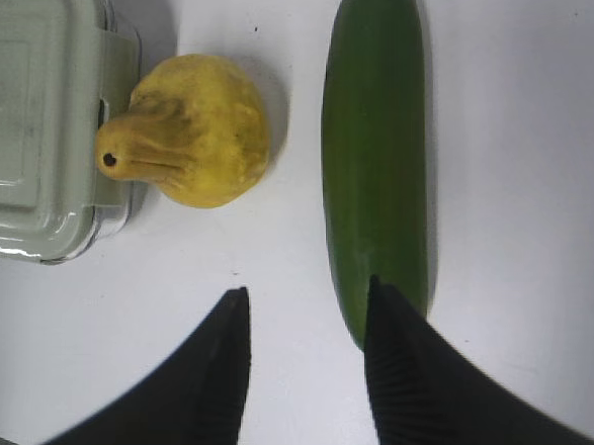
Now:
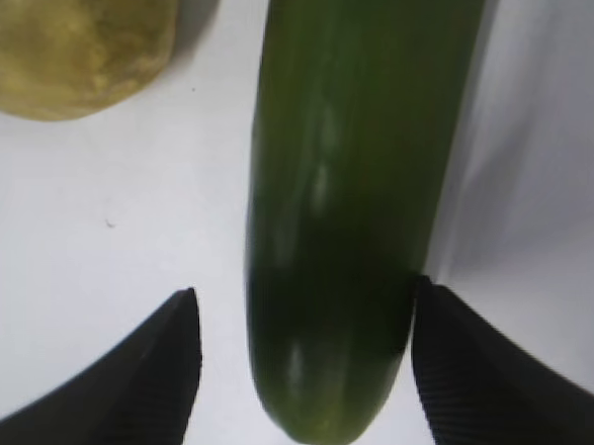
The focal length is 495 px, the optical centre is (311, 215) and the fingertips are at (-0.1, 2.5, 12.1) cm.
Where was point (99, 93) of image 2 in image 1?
[239, 186]
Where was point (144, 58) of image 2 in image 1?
[260, 164]
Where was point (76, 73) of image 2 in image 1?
[233, 176]
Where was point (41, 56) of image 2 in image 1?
[219, 169]
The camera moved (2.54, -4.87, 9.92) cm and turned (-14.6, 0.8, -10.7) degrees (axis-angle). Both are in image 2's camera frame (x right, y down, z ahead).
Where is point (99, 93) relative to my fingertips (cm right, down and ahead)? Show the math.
Match in image 1: (239, 186)
Lens distortion: small
With the camera's turn undone = (239, 186) rotated by (14.6, -0.8, 10.7) degrees = (247, 41)
Disparity in x = 247 - 99 = 148 px
Pixels from centre = 247 - 311 = -64 px
Depth = (focal length * move right - pixels from centre * move ahead) / disparity = (495 * 2.54 - (-64) * 9.92) / 148 = (1257.3 - (-634.88)) / 148 = 1892.18 / 148 = 12.8 cm
Right of the camera = (x - centre x) * depth / focal length = (99 - 311) * 12.8 / 495 = -5.5 cm
Down from the camera = (y - centre y) * depth / focal length = (93 - 215) * 12.8 / 495 = -3.2 cm
Offset = (right, down, depth) - fingertips = (-5.5, -3.2, 12.8) - (-0.1, 2.5, 12.1) = (-5.4, -5.7, 0.7) cm
If I closed now, would that point be between the fingertips? no
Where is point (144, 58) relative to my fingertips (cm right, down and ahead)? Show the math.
Match in image 1: (260, 164)
Lens distortion: small
With the camera's turn undone = (260, 164) rotated by (14.6, -0.8, 10.7) degrees = (273, 21)
Disparity in x = 273 - 144 = 129 px
Pixels from centre = 273 - 311 = -38 px
Depth = (focal length * move right - pixels from centre * move ahead) / disparity = (495 * 2.54 - (-38) * 9.92) / 129 = (1257.3 - (-376.96)) / 129 = 1634.26 / 129 = 12.7 cm
Right of the camera = (x - centre x) * depth / focal length = (144 - 311) * 12.7 / 495 = -4.3 cm
Down from the camera = (y - centre y) * depth / focal length = (58 - 215) * 12.7 / 495 = -4.0 cm
Offset = (right, down, depth) - fingertips = (-4.3, -4.0, 12.7) - (-0.1, 2.5, 12.1) = (-4.2, -6.5, 0.6) cm
If I closed now, would that point be between the fingertips? no
